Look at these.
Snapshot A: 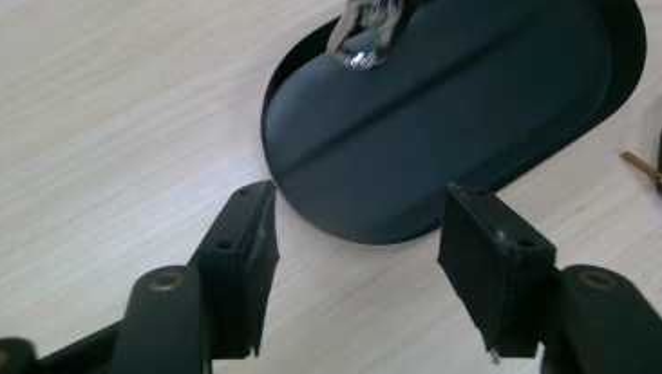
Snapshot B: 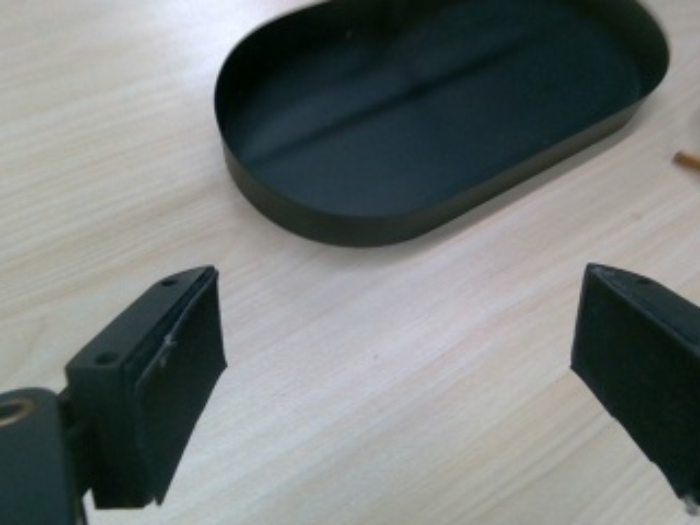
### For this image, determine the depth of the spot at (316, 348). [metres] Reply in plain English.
Around 0.217 m.

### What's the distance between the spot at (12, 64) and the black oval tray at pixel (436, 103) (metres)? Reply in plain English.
approx 0.257 m

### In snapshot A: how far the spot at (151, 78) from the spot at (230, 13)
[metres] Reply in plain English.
0.074 m or so.

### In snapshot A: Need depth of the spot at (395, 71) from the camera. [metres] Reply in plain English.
I'd estimate 0.289 m.

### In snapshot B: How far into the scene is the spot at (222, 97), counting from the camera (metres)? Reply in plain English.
Somewhere near 0.255 m.

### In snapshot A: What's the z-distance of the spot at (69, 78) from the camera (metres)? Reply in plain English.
Its depth is about 0.262 m.

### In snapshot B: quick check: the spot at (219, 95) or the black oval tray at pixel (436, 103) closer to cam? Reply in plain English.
It looks like the spot at (219, 95) is nearer.

